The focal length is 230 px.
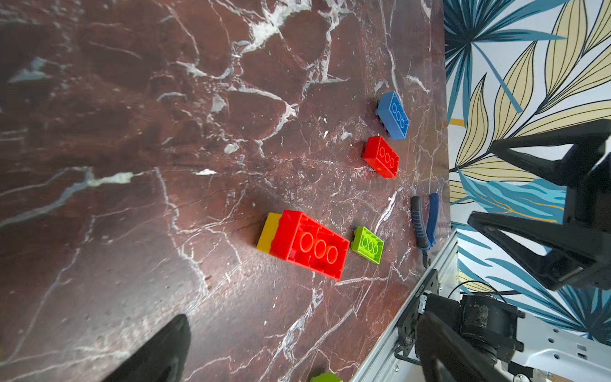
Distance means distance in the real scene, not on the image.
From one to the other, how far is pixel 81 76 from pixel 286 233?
141 mm

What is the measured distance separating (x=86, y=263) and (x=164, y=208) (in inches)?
1.83

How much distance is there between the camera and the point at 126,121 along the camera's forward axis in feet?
0.45

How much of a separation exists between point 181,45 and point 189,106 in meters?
0.04

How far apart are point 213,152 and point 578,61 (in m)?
0.72

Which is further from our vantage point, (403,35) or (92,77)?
(403,35)

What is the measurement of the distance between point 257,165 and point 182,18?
10.8 centimetres

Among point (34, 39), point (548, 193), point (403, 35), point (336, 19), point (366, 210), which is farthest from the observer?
point (548, 193)

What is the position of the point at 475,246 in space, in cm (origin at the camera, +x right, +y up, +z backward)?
(49.4, -15.1, -67.5)

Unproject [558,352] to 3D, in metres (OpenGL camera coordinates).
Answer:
(0.355, -0.211, -0.325)

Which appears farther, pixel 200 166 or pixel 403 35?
pixel 403 35

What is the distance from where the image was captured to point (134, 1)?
0.14 meters

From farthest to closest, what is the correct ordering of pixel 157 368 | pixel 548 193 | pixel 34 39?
pixel 548 193 > pixel 34 39 > pixel 157 368

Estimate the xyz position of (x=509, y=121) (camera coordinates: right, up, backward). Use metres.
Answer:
(0.489, 0.157, -0.560)

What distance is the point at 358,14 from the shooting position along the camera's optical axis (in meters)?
0.31

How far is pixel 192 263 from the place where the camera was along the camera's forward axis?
166 millimetres

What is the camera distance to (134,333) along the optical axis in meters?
0.14

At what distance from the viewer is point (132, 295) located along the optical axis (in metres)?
0.14

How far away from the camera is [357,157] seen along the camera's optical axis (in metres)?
0.31

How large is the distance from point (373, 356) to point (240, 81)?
0.40m

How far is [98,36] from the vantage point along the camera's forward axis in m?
0.13

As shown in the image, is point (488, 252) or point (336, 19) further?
point (488, 252)

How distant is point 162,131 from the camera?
151 millimetres
